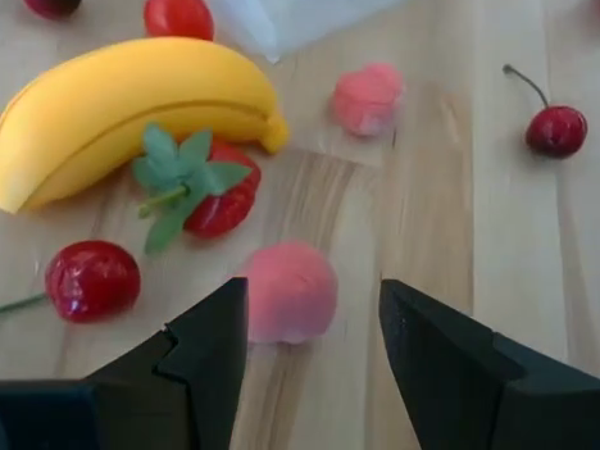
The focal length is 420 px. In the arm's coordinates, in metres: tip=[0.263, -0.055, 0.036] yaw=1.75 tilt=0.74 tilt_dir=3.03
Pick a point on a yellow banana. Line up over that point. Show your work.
Yellow banana: at (121, 98)
Where the gripper would land: (290, 308)
Gap right in the picture ≈ -0.056 m
Gap up in the picture ≈ 0.055 m
Picture right, in the arm's axes = (cos(yaw), sin(yaw)) = (cos(1.75), sin(1.75)) = (-0.178, 0.984)
Picture up, in the arm's axes = (-sin(yaw), cos(yaw)) = (-0.984, -0.178)
Move = gap right × picture right + gap up × picture up = -0.056 × (-0.178, 0.984) + 0.055 × (-0.984, -0.178) = (-0.044, -0.065) m
New position = tip + move = (0.263, -0.055) + (-0.044, -0.065) = (0.219, -0.120) m
Distance to move = √((-0.044)² + (-0.065)²) = 0.078 m
Lined up before the move (within 0.02 m)? 0.078 ≥ 0.02, so no
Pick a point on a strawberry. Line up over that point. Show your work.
Strawberry: at (210, 192)
Where the gripper would land: (290, 308)
Gap right in the picture ≈ -0.029 m
Gap up in the picture ≈ 0.030 m
Picture right, in the arm's axes = (cos(yaw), sin(yaw)) = (cos(1.75), sin(1.75)) = (-0.178, 0.984)
Picture up, in the arm's axes = (-sin(yaw), cos(yaw)) = (-0.984, -0.178)
Move = gap right × picture right + gap up × picture up = -0.029 × (-0.178, 0.984) + 0.030 × (-0.984, -0.178) = (-0.024, -0.034) m
New position = tip + move = (0.263, -0.055) + (-0.024, -0.034) = (0.239, -0.089) m
Distance to move = √((-0.024)² + (-0.034)²) = 0.042 m
Lined up before the move (within 0.02 m)? 0.042 ≥ 0.02, so no
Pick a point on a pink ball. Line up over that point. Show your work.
Pink ball: at (290, 290)
Where the gripper would land: (290, 308)
Gap right in the picture ≈ 0.000 m
Gap up in the picture ≈ 0.005 m
Picture right, in the arm's axes = (cos(yaw), sin(yaw)) = (cos(1.75), sin(1.75)) = (-0.178, 0.984)
Picture up, in the arm's axes = (-sin(yaw), cos(yaw)) = (-0.984, -0.178)
Move = gap right × picture right + gap up × picture up = 0.000 × (-0.178, 0.984) + 0.005 × (-0.984, -0.178) = (-0.005, -0.001) m
New position = tip + move = (0.263, -0.055) + (-0.005, -0.001) = (0.258, -0.056) m
Distance to move = √((-0.005)² + (-0.001)²) = 0.005 m
Lined up before the move (within 0.02 m)? 0.005 < 0.02, so yes
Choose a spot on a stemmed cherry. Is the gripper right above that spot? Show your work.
Stemmed cherry: at (94, 280)
Where the gripper would land: (290, 308)
Gap right in the picture ≈ -0.058 m
Gap up in the picture ≈ 0.004 m
Picture right, in the arm's axes = (cos(yaw), sin(yaw)) = (cos(1.75), sin(1.75)) = (-0.178, 0.984)
Picture up, in the arm's axes = (-sin(yaw), cos(yaw)) = (-0.984, -0.178)
Move = gap right × picture right + gap up × picture up = -0.058 × (-0.178, 0.984) + 0.004 × (-0.984, -0.178) = (0.006, -0.058) m
New position = tip + move = (0.263, -0.055) + (0.006, -0.058) = (0.269, -0.113) m
Distance to move = √(0.006² + (-0.058)²) = 0.058 m
Lined up (within 0.02 m)? 0.058 ≥ 0.02, so no
